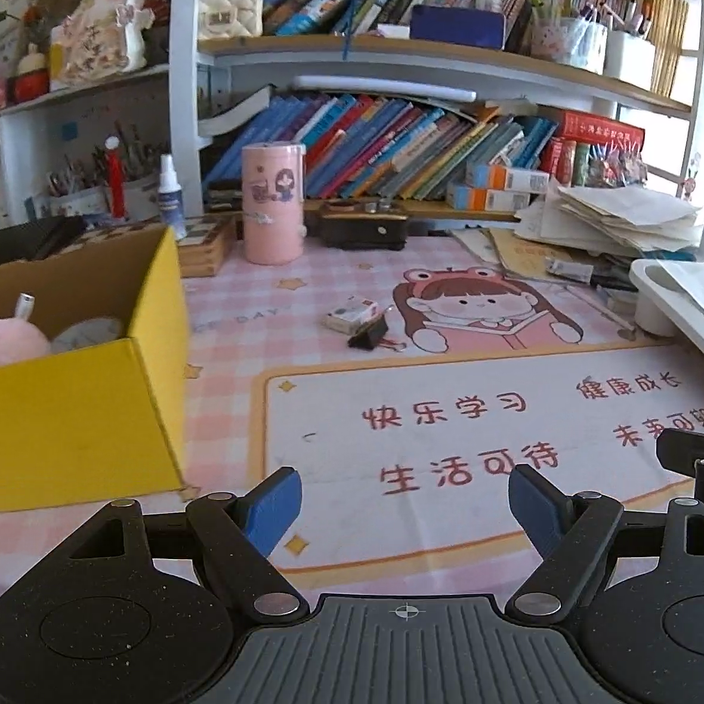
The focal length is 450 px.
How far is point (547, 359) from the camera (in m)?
0.419
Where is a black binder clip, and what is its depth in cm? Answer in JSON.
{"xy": [370, 334], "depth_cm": 40.3}
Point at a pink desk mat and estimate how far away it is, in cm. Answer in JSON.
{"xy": [467, 432], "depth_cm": 32.6}
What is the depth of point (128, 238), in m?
0.331
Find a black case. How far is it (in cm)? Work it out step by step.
Location: (364, 227)
Edge pixels: (316, 225), (407, 226)
Span in the image = √((407 − 316)² + (226 − 225)²) = 91 px
True span ≈ 13.0 cm
Distance = focal length × true span / span in the image = 450 × 13.0 / 91 = 64.3 cm
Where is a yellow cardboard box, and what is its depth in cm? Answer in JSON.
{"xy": [58, 414], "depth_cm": 19.3}
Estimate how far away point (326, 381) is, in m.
0.364
